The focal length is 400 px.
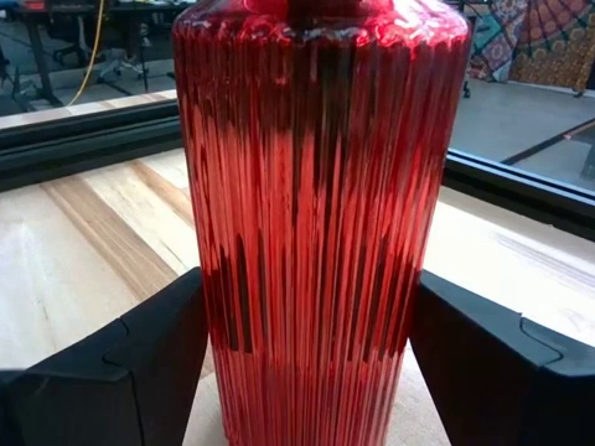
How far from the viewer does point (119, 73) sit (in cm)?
397.9

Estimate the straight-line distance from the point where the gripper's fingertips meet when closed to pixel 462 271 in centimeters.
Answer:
11.3

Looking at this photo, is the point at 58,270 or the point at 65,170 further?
the point at 65,170

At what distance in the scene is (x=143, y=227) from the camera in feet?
0.72

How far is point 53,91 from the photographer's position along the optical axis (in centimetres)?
338.7

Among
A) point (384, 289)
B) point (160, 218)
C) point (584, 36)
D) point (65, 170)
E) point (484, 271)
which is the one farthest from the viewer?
point (584, 36)

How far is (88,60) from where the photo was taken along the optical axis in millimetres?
3665

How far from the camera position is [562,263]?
0.20 m

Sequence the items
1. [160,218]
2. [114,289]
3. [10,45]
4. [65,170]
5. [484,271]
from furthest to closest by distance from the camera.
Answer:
1. [10,45]
2. [65,170]
3. [160,218]
4. [484,271]
5. [114,289]

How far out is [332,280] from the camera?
0.239 ft

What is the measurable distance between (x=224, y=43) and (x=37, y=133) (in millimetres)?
303

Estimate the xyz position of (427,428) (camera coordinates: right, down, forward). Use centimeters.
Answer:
(4.0, 6.4, 12.7)

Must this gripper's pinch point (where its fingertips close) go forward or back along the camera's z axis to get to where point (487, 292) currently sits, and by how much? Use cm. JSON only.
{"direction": "forward", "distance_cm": 7.4}

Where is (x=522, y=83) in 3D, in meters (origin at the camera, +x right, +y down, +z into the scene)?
(2.207, -1.371, 4.029)

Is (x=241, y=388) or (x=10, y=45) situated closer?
(x=241, y=388)

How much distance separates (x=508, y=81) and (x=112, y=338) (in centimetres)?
482.8

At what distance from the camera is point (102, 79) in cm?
378.1

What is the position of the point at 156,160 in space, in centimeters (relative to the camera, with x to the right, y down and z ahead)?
(-10.6, -4.7, 29.9)

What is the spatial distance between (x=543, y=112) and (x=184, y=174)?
12.670 ft

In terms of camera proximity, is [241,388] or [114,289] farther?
[114,289]

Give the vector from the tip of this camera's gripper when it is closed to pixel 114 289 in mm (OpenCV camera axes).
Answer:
(-86, 12, 64)

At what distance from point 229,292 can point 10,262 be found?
165 mm

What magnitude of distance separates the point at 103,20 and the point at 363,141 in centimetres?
425.2

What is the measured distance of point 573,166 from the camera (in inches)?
95.86

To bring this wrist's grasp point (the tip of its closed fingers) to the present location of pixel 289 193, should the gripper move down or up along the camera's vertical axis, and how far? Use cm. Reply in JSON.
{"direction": "up", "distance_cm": 2.2}

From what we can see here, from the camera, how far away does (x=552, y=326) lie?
16.7cm
